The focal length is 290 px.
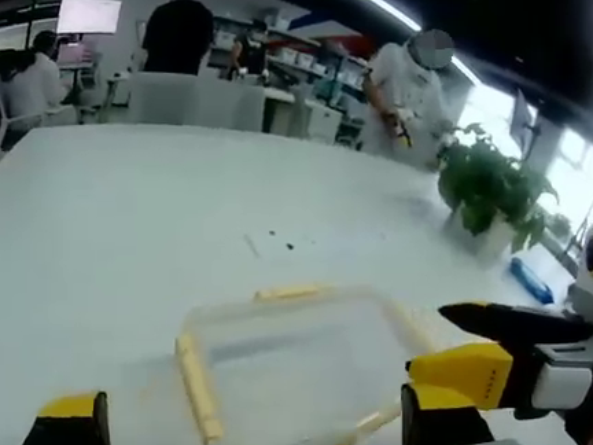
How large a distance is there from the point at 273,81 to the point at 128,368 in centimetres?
471.2

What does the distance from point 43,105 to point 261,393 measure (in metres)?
2.149

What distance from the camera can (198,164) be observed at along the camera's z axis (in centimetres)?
55.5

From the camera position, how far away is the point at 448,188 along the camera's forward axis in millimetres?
696

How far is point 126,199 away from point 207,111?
0.575 meters

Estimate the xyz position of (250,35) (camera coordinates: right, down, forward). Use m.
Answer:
(-0.538, -2.678, 3.482)

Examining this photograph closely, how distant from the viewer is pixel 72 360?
0.155 metres

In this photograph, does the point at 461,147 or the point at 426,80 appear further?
the point at 426,80

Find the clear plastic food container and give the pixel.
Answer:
[288,367]

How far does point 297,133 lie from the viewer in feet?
10.077

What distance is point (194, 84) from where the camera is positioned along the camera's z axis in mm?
786

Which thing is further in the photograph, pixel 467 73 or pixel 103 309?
pixel 467 73

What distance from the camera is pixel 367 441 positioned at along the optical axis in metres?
0.183

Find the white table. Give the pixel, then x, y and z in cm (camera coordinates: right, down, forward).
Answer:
(83, 230), at (-25.5, 0.2, 28.3)

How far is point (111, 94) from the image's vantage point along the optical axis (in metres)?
2.162

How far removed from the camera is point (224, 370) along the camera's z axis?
205mm

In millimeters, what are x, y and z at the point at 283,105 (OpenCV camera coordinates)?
(-118, -1376, 3225)

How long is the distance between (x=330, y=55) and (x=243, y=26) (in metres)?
1.500

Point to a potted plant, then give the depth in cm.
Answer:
(489,188), 57.9 cm

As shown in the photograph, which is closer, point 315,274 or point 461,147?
point 315,274
